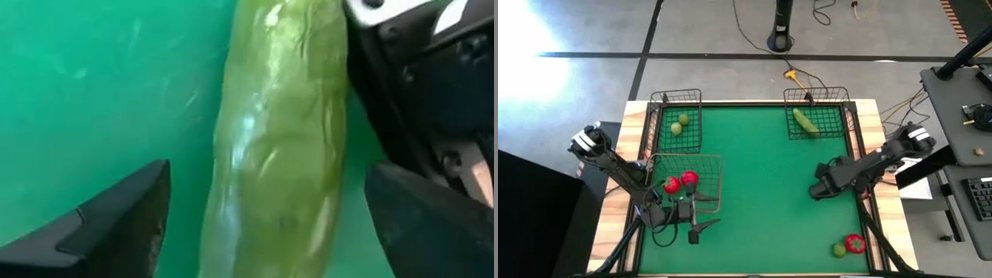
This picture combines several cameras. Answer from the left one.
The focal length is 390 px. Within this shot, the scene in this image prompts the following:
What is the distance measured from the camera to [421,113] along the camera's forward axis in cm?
13.5

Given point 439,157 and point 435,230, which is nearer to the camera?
point 435,230

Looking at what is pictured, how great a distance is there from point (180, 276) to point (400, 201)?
0.096 m

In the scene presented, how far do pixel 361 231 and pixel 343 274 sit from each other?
0.064 ft

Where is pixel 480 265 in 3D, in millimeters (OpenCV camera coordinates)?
(39, 21, 65)

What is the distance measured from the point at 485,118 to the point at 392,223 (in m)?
0.046

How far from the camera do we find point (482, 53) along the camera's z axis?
10.4 centimetres

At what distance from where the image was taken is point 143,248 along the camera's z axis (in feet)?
0.273

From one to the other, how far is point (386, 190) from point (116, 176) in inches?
4.02

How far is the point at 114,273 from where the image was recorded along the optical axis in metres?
0.070

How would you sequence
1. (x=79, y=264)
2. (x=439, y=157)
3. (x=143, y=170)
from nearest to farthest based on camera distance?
(x=79, y=264)
(x=143, y=170)
(x=439, y=157)

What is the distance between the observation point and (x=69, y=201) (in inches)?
5.83

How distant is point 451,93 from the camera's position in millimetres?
116

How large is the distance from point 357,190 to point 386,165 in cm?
6.6

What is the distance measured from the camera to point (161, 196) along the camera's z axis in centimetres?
9.4

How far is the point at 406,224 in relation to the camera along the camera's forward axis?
0.087 m

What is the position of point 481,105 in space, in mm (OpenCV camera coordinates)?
(67, -10, 109)

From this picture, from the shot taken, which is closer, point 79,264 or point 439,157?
point 79,264

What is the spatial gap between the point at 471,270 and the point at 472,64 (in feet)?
0.206

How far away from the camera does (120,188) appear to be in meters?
0.084

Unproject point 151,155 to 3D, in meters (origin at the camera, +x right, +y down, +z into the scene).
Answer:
(-0.038, 0.006, 0.154)

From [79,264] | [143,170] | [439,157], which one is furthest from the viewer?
[439,157]
